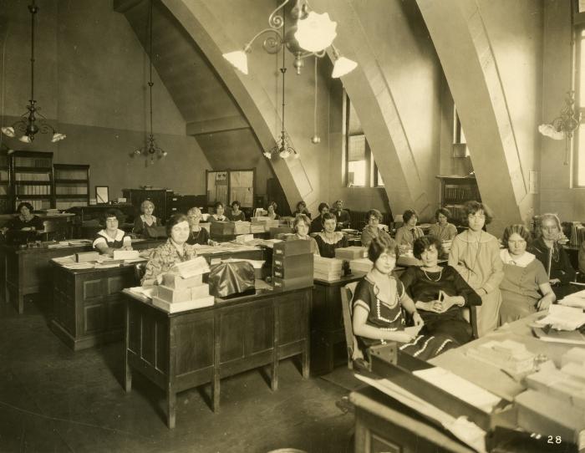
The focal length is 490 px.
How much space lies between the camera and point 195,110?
623 inches

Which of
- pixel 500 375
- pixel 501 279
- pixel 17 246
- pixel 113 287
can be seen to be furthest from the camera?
pixel 17 246

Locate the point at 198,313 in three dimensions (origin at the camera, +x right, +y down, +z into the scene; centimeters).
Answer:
(-70, 64, 365)

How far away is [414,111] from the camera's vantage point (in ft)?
35.2

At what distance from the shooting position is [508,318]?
430cm

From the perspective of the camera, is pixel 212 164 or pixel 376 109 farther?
pixel 212 164

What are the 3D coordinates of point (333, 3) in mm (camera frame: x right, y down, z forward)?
(748, -4111, 9039)

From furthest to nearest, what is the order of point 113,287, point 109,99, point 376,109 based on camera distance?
1. point 109,99
2. point 376,109
3. point 113,287

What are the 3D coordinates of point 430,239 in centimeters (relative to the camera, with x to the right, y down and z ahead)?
(117, 11, 413)

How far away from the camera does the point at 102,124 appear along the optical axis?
14641 mm

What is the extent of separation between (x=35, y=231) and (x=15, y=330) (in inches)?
111

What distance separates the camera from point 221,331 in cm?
382

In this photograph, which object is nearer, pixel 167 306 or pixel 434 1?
pixel 167 306

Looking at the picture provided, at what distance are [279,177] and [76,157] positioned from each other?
5.94 meters

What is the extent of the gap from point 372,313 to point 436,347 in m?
0.50

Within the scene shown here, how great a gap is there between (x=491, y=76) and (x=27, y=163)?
443 inches

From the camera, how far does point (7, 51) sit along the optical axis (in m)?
12.5

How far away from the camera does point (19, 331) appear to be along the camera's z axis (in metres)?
5.80

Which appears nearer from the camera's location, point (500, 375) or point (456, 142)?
point (500, 375)

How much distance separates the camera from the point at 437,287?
406 centimetres

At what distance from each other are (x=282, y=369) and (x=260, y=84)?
8845 millimetres

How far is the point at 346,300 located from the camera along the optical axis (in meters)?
3.48

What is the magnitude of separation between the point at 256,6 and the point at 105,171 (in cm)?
679
